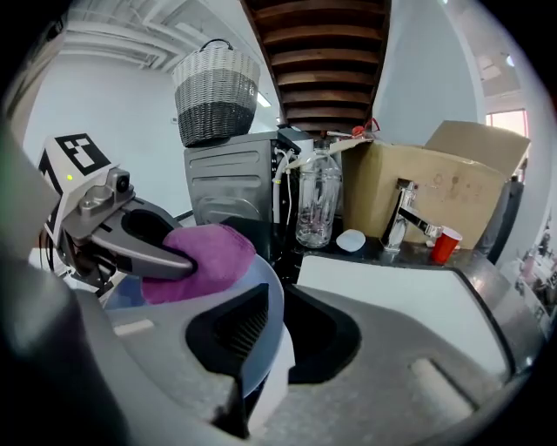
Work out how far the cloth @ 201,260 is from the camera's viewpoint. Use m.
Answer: 0.12 meters.
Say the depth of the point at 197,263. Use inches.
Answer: 5 inches.
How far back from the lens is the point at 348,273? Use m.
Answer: 0.23 meters.
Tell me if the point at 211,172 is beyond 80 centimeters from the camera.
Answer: No.
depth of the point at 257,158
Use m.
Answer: 0.47 meters.
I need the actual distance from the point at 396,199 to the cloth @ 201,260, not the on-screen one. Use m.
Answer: 0.40 meters.
